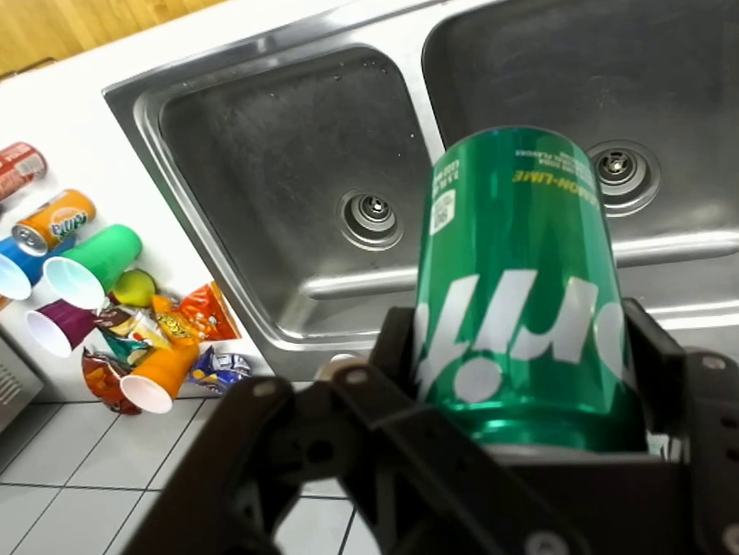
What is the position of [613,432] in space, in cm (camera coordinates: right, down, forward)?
(4.9, 3.1, 11.0)

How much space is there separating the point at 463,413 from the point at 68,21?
2174mm

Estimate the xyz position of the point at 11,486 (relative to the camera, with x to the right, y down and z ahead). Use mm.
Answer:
(-691, 403, 1139)

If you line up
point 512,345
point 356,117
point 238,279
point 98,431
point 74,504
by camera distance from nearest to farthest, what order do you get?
point 512,345 → point 356,117 → point 238,279 → point 74,504 → point 98,431

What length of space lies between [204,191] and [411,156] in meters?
0.317

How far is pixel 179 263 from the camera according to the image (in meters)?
0.944

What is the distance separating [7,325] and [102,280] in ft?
1.761

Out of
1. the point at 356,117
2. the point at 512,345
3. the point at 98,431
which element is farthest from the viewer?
the point at 98,431

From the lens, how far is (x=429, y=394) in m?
0.121

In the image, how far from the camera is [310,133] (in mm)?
837

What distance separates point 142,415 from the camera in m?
1.172

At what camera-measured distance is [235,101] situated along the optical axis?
0.844 metres

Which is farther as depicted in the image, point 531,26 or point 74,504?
point 74,504

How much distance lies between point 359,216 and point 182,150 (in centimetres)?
27.8

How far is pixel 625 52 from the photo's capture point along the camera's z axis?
636 mm

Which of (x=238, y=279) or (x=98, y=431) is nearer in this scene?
(x=238, y=279)

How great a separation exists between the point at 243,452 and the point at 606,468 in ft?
0.203

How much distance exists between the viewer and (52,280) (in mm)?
886

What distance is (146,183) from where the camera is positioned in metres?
0.865

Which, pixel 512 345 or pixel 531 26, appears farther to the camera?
pixel 531 26

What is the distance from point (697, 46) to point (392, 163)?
0.407 meters

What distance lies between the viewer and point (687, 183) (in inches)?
27.66

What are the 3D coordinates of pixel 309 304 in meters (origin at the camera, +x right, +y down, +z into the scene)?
(-0.105, 0.048, 0.997)
